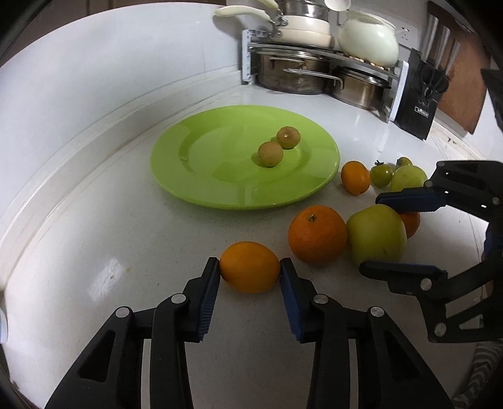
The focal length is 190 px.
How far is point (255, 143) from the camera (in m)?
0.230
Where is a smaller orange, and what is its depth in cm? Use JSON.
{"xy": [355, 177], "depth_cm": 16.5}
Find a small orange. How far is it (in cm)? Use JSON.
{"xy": [248, 267], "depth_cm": 10.4}
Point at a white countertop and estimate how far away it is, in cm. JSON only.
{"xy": [94, 226], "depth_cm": 15.6}
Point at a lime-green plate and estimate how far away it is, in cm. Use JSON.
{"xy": [201, 163], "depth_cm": 20.4}
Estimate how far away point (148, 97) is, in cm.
26.4
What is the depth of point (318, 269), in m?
0.132
